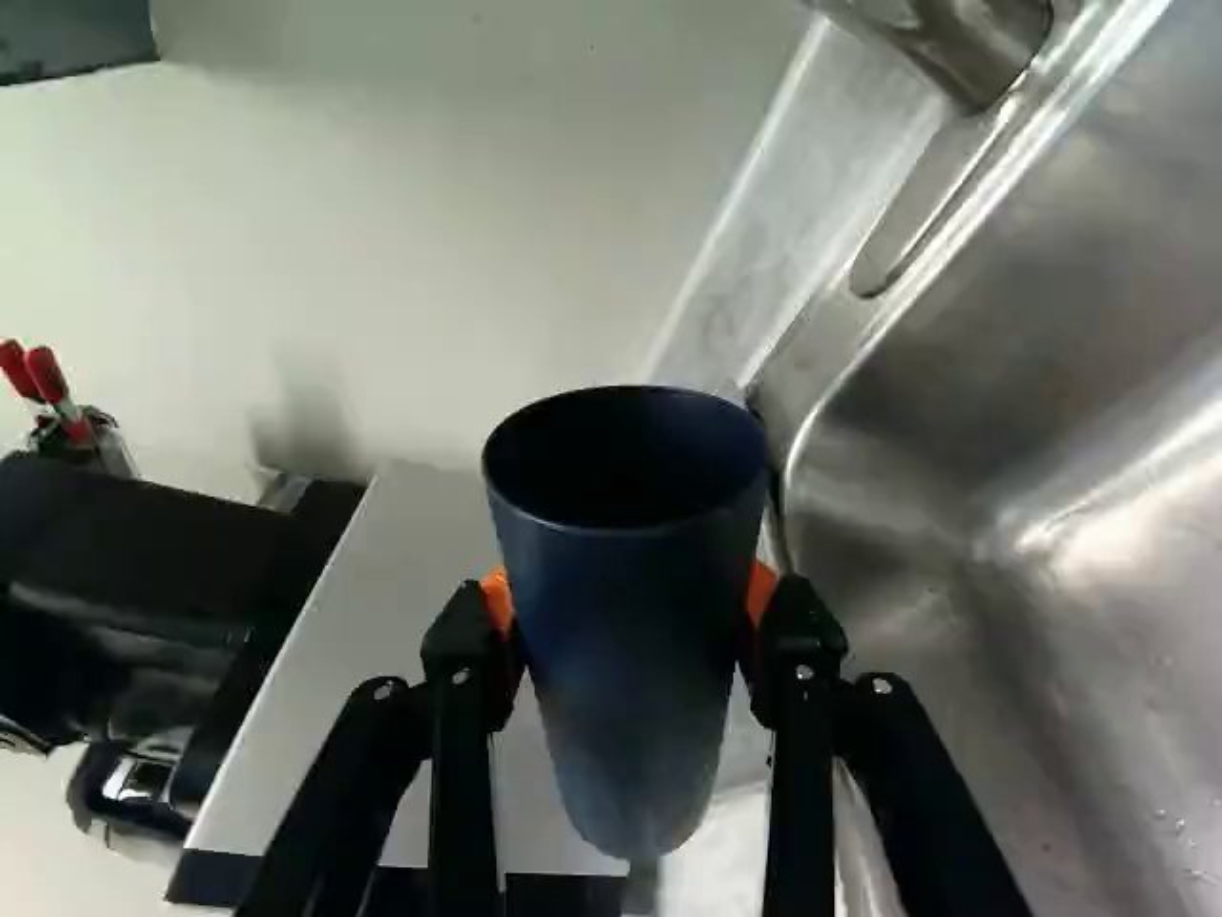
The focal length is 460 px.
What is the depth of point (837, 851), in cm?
21.5
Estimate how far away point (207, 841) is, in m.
0.270
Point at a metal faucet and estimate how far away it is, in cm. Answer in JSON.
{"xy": [974, 46], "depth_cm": 21.2}
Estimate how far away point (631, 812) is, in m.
0.157
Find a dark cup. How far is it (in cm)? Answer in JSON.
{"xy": [625, 491], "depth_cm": 18.3}
